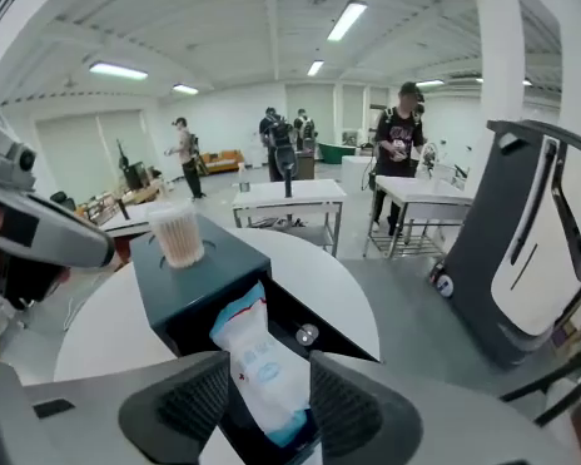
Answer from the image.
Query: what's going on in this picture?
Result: a gripper is over a round table with a dark box whose open drawer holds a white and blue packet, while people stand near tables in a bright room behind it.
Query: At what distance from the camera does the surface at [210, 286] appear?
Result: 0.19 m from the camera.
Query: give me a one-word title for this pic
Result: workshop
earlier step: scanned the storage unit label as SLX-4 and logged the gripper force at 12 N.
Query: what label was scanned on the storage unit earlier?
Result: the storage unit label was scanned as SLX-4.
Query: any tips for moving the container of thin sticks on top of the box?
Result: keep it upright and grip it gently so the sticks don't spill out.
